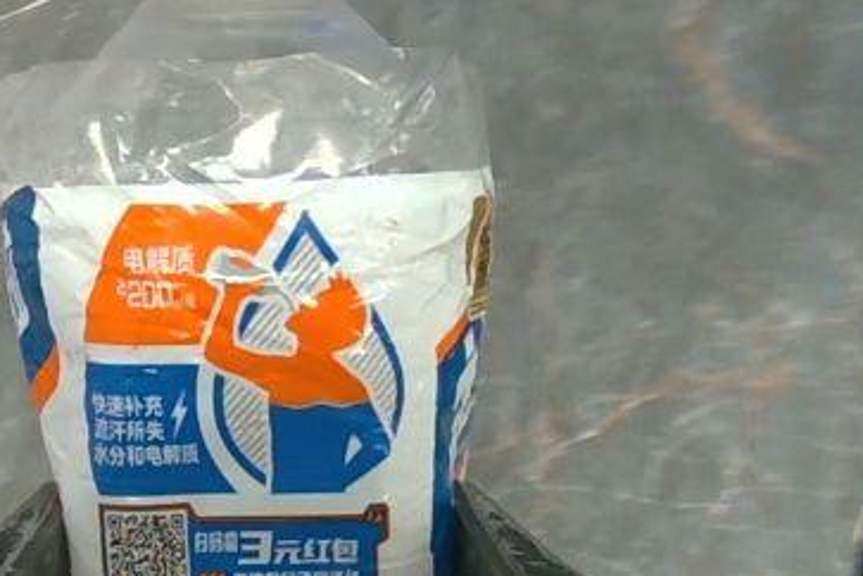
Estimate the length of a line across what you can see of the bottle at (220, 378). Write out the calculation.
Real size ~ 5.2 cm
Endpoints: (29, 378), (471, 378)
Size in the image = 471 - 29 = 442 px
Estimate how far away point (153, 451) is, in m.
0.116
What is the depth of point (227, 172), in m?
0.111
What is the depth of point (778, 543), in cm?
31.2
